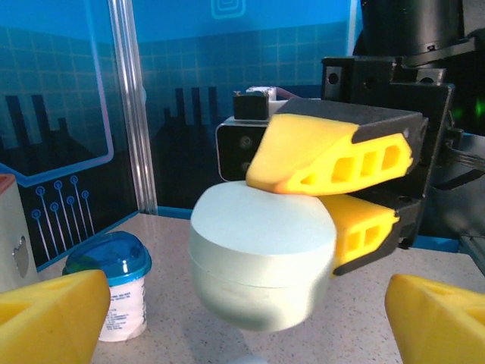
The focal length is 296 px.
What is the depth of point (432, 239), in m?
0.587
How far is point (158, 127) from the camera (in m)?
0.744
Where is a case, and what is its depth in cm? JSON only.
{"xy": [258, 262], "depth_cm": 6.6}
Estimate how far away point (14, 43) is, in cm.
48.8
